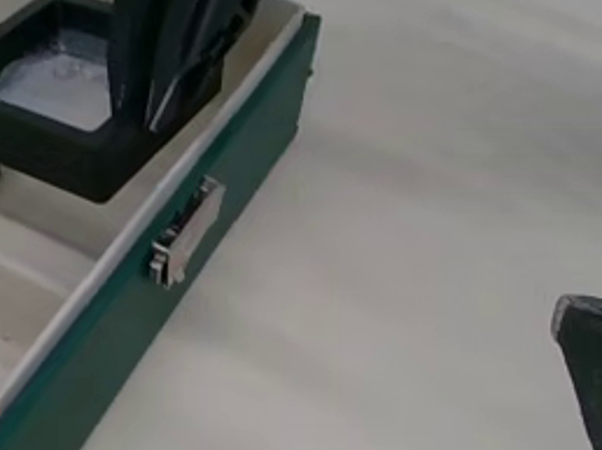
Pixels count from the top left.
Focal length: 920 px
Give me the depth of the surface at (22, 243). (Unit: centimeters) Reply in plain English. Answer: Looking through the camera, the surface at (22, 243) is about 29.9 cm away.
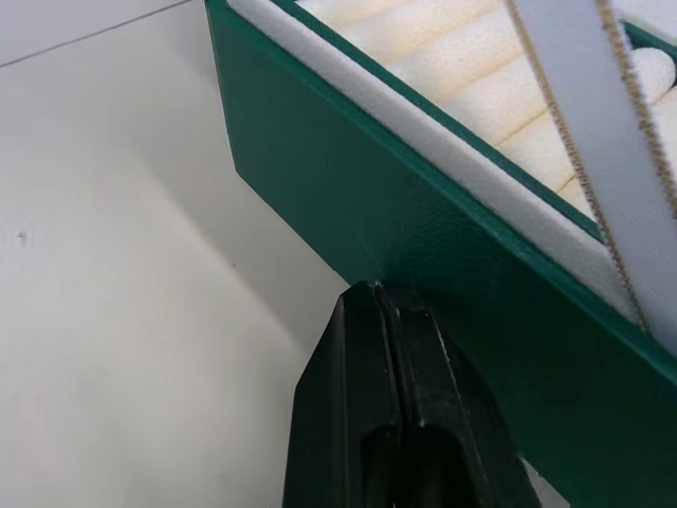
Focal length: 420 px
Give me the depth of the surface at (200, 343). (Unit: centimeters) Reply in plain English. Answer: Looking through the camera, the surface at (200, 343) is about 11.1 cm away.
